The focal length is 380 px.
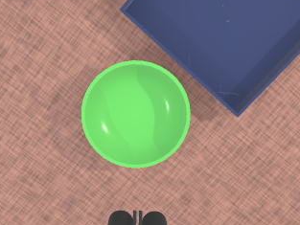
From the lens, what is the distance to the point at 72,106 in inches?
13.06

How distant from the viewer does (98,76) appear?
30.6cm

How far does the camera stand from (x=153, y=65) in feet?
1.003

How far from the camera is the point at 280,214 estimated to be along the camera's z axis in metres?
0.354

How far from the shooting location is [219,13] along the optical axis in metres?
0.318

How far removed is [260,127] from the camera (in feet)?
1.113
